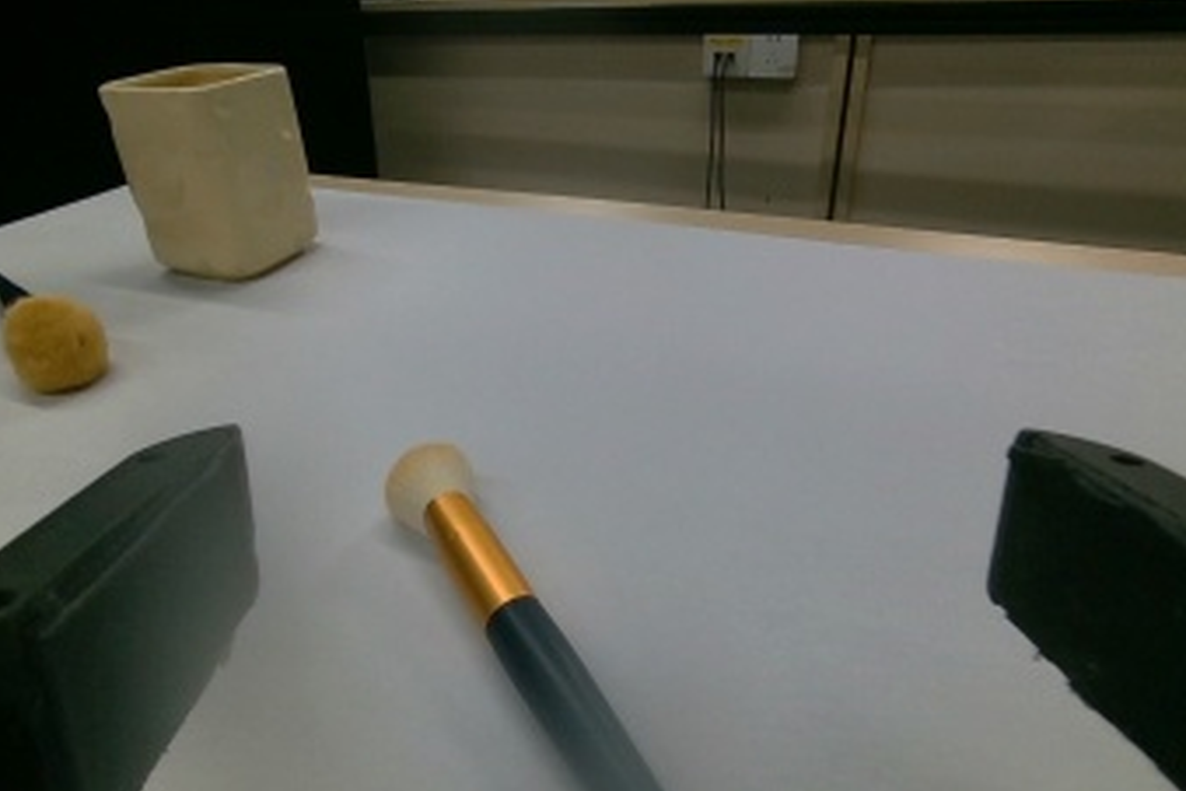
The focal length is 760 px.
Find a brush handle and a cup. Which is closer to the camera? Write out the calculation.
Brush handle: at (533, 652), depth ≈ 18.2 cm
Cup: at (204, 124), depth ≈ 39.5 cm
Compare the depths: 18.2 < 39.5
Answer: brush handle
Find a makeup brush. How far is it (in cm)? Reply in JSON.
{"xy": [54, 341], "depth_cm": 32.8}
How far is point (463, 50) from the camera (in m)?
1.620
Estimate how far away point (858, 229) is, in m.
0.522
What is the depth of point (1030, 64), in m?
1.261
